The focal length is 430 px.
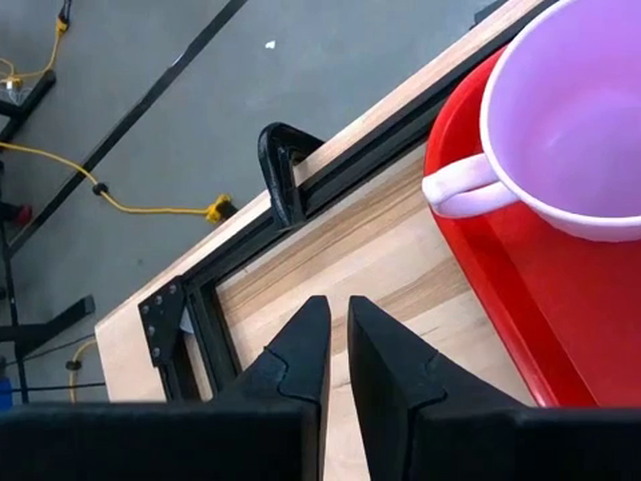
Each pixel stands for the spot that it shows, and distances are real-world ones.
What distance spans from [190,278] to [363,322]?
0.990 feet

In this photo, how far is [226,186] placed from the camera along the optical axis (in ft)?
5.219

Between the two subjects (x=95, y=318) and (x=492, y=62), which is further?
(x=95, y=318)

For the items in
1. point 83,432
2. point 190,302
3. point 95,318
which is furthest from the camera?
point 95,318

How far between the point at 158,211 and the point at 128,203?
24.1 centimetres

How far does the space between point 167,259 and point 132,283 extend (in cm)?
25.0

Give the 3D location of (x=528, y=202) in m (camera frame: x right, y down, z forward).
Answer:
(0.074, -0.014, 0.158)

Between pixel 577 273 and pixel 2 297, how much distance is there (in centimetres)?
318.1

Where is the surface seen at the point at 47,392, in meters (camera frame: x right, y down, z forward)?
(-1.380, 0.765, 2.107)

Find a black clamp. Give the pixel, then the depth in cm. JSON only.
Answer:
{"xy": [281, 169], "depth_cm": 30.6}

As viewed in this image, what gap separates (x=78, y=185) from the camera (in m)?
2.211

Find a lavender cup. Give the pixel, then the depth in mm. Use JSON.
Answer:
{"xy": [594, 120], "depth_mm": 220}

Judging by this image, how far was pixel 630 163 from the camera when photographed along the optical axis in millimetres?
216

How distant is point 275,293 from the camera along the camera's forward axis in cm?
33.7

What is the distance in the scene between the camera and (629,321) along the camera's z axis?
0.215 meters

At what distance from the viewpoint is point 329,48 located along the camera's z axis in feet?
4.599

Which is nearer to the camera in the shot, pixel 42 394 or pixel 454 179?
pixel 454 179

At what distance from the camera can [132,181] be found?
1.933 meters

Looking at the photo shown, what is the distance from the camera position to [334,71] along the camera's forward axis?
54.24 inches
